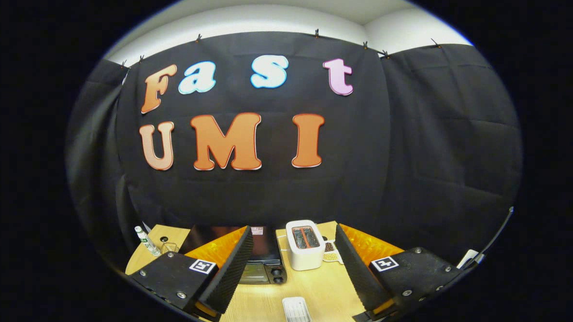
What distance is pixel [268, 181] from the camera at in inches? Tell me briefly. The depth is 30.6in.
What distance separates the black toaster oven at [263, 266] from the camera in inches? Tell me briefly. I'd say 12.7in.
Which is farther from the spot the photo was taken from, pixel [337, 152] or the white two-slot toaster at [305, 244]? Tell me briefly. Pixel [337, 152] is deeper.
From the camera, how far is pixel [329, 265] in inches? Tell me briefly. 19.3in.
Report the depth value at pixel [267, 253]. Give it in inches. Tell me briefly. 14.6in, roughly.
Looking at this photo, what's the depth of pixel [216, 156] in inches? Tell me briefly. 28.2in, roughly.
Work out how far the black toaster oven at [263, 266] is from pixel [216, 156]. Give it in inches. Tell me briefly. 23.2in
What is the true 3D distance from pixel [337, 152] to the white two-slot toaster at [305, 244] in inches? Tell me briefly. Around 21.7in.
